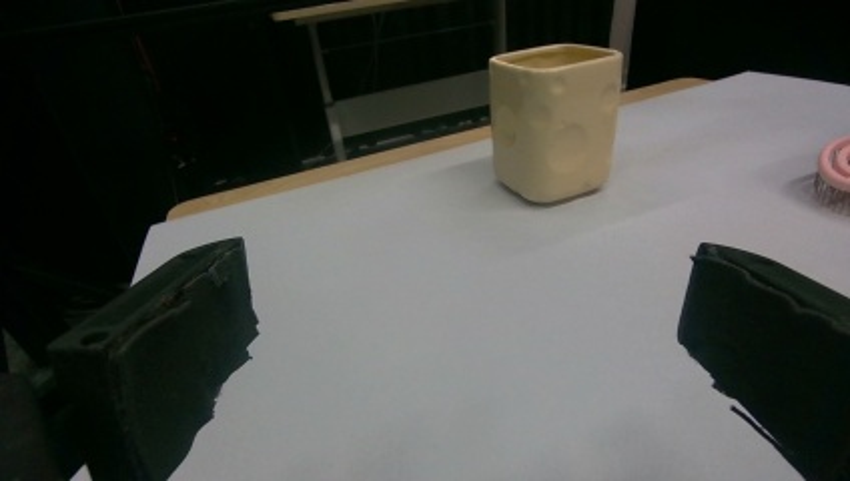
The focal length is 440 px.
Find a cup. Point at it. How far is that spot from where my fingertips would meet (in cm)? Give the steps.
Where the fingertips would meet: at (462, 269), depth ≈ 11.4 cm
Cup: at (554, 81), depth ≈ 30.6 cm
Forward = object depth − fingertip depth = 30.6 − 11.4 = 19.2 cm
Right of the fingertips ≈ 8.2 cm
Down from the fingertips ≈ -12.0 cm
Total distance = √(forward² + right² + down²) = √(19.2² + 8.2² + (-12.0)²) = 24.1 cm
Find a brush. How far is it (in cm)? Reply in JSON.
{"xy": [838, 165], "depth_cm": 31.1}
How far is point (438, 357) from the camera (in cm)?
24.0
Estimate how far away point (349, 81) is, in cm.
172.7
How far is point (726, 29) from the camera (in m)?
1.114
